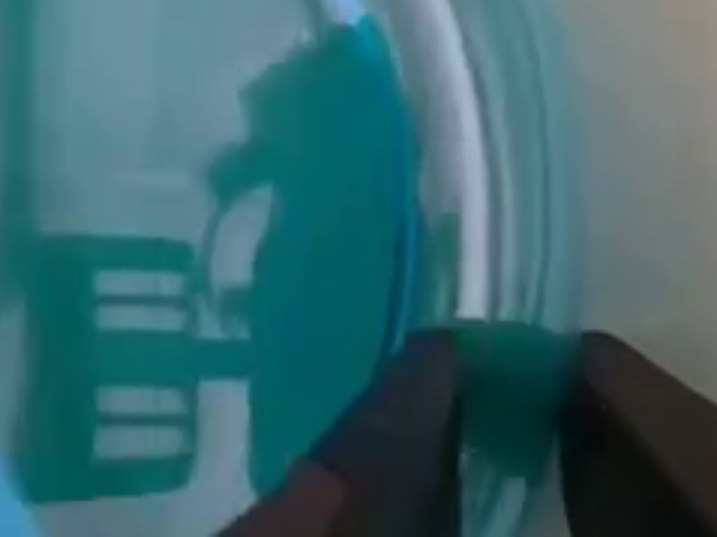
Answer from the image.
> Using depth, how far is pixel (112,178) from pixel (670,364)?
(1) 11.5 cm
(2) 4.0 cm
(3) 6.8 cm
3
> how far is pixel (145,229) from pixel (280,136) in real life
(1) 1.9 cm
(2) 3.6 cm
1
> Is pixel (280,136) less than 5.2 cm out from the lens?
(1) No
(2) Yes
1
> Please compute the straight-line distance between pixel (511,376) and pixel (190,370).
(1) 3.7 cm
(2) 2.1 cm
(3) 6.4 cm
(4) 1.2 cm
1
